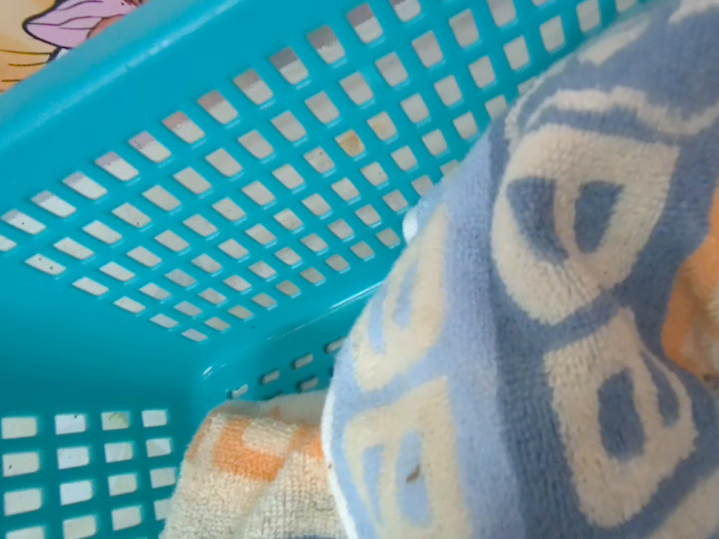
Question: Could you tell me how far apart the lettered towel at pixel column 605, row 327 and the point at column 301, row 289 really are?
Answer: 0.131 metres

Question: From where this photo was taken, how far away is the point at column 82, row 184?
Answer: 0.162 metres

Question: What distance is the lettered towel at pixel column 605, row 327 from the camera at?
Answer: 0.088 metres

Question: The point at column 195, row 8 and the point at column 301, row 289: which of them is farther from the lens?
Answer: The point at column 301, row 289

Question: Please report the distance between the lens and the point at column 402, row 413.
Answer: 0.110 metres

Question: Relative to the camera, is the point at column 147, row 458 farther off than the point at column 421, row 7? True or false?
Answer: True

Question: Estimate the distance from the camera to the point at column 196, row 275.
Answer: 0.191 metres

